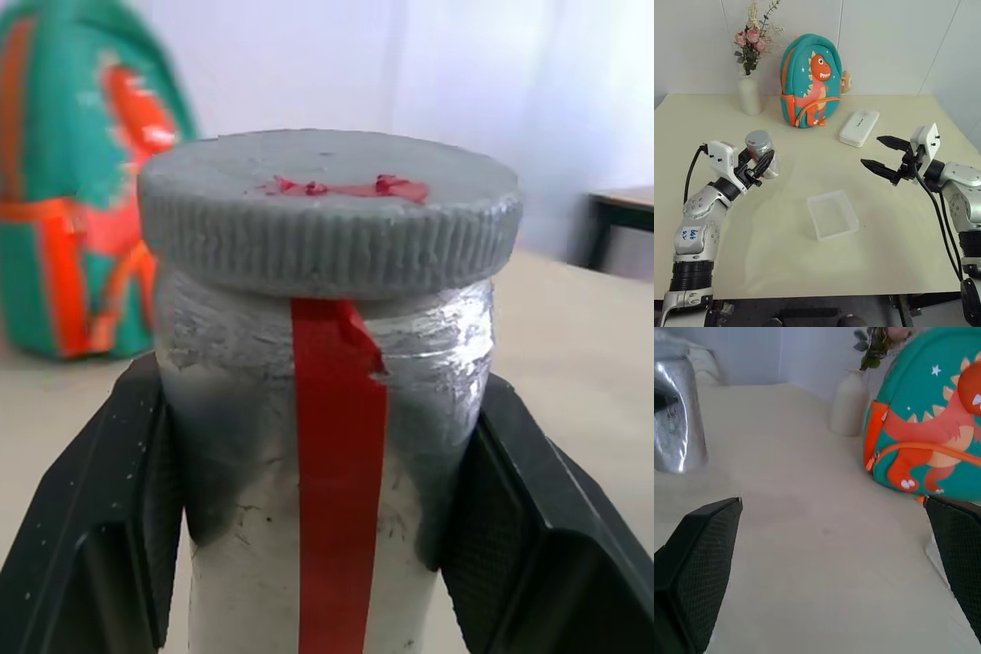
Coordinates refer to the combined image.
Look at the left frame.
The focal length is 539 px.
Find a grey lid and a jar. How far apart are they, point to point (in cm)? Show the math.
Grey lid: at (326, 206), depth ≈ 5.5 cm
Jar: at (330, 450), depth ≈ 6.2 cm
Gap in the image plane ≈ 2.7 cm
Depth gap = 6.2 - 5.5 = 0.7 cm
Straight-line distance = sqrt(gap in the image plane^2 + depth gap^2) = sqrt(2.7^2 + 0.7^2) = 2.8 cm
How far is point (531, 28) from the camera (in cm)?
80.3
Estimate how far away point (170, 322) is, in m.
0.07
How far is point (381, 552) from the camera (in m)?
0.07
